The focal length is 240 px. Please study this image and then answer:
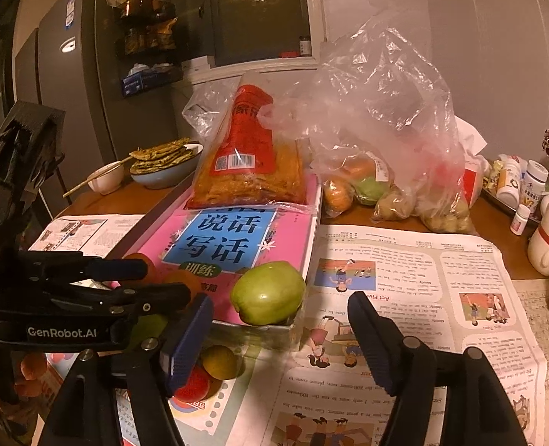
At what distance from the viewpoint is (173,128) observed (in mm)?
1277

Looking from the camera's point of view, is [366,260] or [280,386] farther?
[366,260]

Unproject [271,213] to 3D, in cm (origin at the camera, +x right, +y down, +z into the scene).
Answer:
(-0.4, -1.2, 31.7)

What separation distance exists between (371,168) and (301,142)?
0.123 m

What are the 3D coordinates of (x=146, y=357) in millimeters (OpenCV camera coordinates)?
(-44, 45, 62)

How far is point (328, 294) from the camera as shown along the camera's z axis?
0.690 feet

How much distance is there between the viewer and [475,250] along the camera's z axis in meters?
0.220

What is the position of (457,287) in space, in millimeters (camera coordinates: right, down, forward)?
(191, 66, 186)

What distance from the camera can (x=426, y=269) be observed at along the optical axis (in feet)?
0.705

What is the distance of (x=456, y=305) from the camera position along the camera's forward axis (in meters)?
0.169

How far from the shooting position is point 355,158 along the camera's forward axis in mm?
284

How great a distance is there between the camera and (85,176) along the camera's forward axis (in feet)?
2.760

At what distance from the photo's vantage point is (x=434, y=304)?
17.8 centimetres

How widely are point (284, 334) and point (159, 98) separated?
1.403 meters

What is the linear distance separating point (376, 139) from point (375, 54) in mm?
121

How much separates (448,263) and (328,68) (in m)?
0.284

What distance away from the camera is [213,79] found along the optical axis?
45.65 inches

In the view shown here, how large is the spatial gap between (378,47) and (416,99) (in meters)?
0.094

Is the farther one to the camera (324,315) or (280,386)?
(324,315)

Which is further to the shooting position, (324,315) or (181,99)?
(181,99)

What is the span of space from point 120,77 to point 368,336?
123.7 cm

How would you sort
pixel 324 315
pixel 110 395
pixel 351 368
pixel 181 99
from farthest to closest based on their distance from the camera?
1. pixel 181 99
2. pixel 324 315
3. pixel 351 368
4. pixel 110 395

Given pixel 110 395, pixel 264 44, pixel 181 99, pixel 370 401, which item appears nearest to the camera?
pixel 110 395
